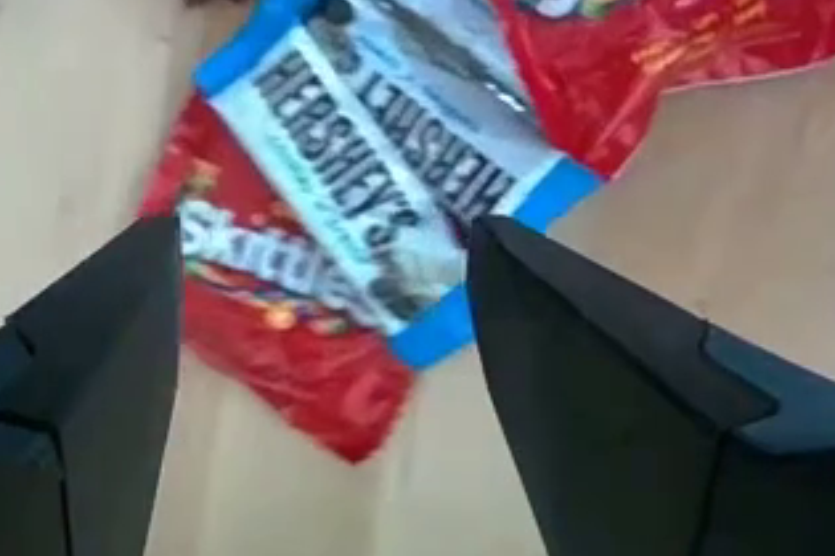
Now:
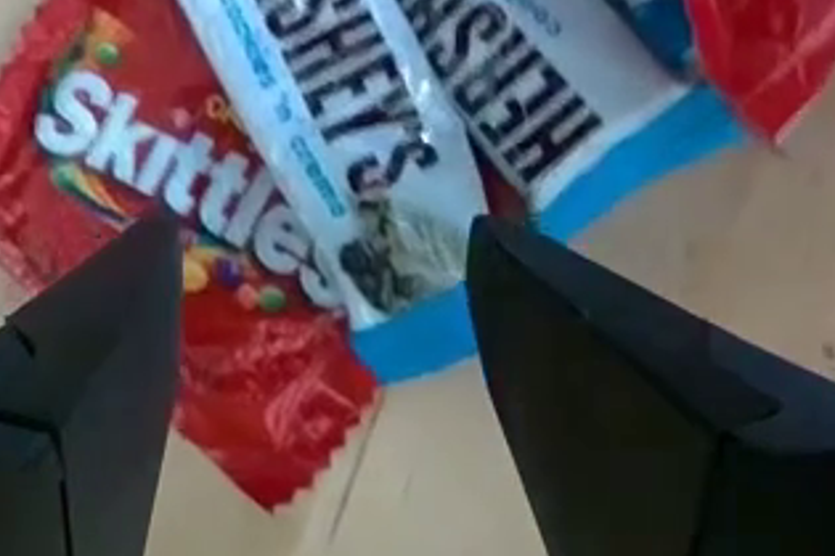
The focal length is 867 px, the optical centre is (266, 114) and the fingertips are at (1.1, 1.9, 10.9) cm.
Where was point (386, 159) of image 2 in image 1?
[386, 224]
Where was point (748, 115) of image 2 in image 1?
[591, 167]
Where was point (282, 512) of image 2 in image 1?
[364, 468]
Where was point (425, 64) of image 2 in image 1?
[403, 162]
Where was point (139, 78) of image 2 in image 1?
[228, 198]
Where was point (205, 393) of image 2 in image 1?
[302, 395]
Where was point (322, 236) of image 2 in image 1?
[357, 279]
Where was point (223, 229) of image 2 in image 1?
[297, 286]
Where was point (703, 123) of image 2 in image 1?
[579, 171]
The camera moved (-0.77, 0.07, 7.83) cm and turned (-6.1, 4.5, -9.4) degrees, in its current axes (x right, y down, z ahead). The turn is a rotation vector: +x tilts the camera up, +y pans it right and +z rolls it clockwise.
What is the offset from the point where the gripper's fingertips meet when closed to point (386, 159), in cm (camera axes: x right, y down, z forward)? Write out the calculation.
In image 1: (386, 224)
Lens distortion: small
Corrected for the turn = (386, 224) rotated by (6.1, -4.5, 9.4) degrees = (305, 143)
Shift in x = 305 - 386 = -81 px
Pixels from centre = 305 - 266 = 39 px
Depth = (focal length * move right - pixels from centre * move ahead) / shift = (867 * (-0.77) - 39 * 7.83) / (-81) = (-667.59 - 305.37) / (-81) = -972.96 / (-81) = 12.0 cm
Right of the camera = (x - centre x) * depth / focal length = (386 - 266) * 12.0 / 867 = 1.7 cm
Down from the camera = (y - centre y) * depth / focal length = (159 - 114) * 12.0 / 867 = 0.6 cm
From the fingertips = (right, down, depth) - fingertips = (1.7, 0.6, 12.0) - (1.1, 1.9, 10.9) = (0.6, -1.3, 1.1) cm
Would closing now pinch that exact spot? maybe
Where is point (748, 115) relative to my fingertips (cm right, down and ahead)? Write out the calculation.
In image 1: (591, 167)
Lens distortion: small
Corrected for the turn = (591, 167) rotated by (6.1, -4.5, 9.4) degrees = (509, 120)
Shift in x = 509 - 748 = -239 px
Pixels from centre = 509 - 266 = 243 px
Depth = (focal length * move right - pixels from centre * move ahead) / shift = (867 * (-0.77) - 243 * 7.83) / (-239) = (-667.59 - 1902.69) / (-239) = -2570.28 / (-239) = 10.8 cm
Right of the camera = (x - centre x) * depth / focal length = (748 - 266) * 10.8 / 867 = 6.0 cm
Down from the camera = (y - centre y) * depth / focal length = (115 - 114) * 10.8 / 867 = 0.0 cm
From the fingertips = (right, down, depth) - fingertips = (6.0, 0.0, 10.8) - (1.1, 1.9, 10.9) = (4.9, -1.9, -0.1) cm
Would closing now pinch that exact spot? no
